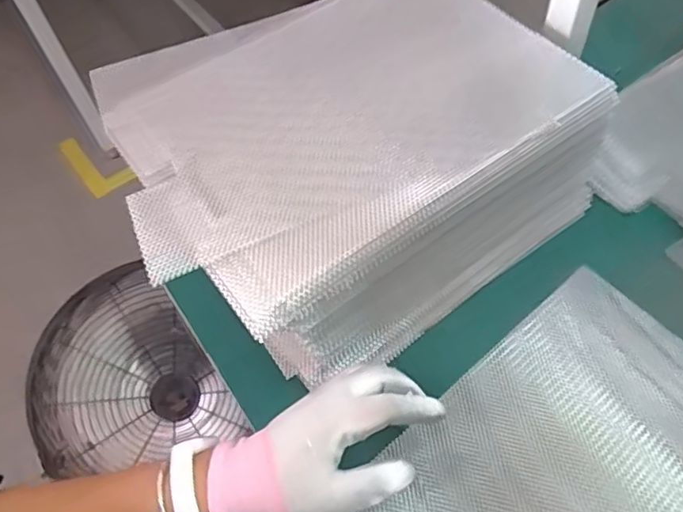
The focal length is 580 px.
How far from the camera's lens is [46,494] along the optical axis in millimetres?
412

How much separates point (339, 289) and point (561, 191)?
265 mm

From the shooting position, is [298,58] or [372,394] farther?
[298,58]

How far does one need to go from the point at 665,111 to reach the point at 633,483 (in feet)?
1.225

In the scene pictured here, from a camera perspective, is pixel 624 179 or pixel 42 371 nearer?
pixel 624 179

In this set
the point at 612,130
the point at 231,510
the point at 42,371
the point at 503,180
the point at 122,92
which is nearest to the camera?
the point at 231,510

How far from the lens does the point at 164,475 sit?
397 mm

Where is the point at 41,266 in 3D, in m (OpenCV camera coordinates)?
(-1.212, 0.040, 2.398)

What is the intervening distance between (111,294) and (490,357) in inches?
28.34

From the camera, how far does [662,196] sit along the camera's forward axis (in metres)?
0.562

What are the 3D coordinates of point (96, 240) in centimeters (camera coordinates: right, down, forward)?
(-95.1, -6.3, 229.2)

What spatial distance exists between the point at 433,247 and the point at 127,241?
207.7 cm

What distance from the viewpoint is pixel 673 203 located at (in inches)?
21.87

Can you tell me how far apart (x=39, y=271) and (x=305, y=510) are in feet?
7.768

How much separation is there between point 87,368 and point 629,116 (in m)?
0.873

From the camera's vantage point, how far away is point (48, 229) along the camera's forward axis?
2269 millimetres

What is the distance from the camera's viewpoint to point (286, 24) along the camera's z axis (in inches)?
21.67

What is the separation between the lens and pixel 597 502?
45.8 centimetres

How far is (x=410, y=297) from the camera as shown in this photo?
1.602 ft

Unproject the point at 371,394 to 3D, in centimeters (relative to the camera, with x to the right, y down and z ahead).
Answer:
(2.1, 9.5, 40.1)

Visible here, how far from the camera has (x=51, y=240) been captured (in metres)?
2.294

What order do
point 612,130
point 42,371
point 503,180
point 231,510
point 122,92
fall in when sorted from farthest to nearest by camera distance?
point 42,371, point 612,130, point 122,92, point 503,180, point 231,510
